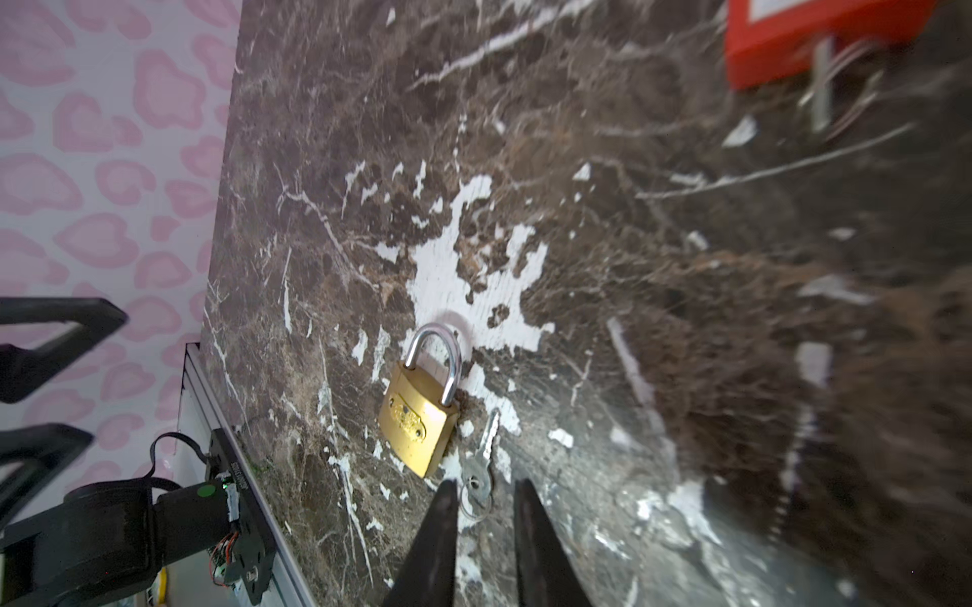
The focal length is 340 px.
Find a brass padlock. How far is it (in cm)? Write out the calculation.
Location: (420, 412)
Edge pixels: (401, 460), (449, 331)
Size in the image = √((449 − 401)² + (460 − 331)²) = 138 px
True size ≈ 7.2 cm
Distance = focal length × true size ÷ size in the image = 340 × 7.2 ÷ 138 = 17.7 cm
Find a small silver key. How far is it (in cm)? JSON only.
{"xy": [477, 479], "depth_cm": 17.3}
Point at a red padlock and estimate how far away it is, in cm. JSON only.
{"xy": [774, 34], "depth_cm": 8.8}
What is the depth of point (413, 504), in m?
0.203
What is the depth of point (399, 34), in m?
0.225
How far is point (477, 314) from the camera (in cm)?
17.6
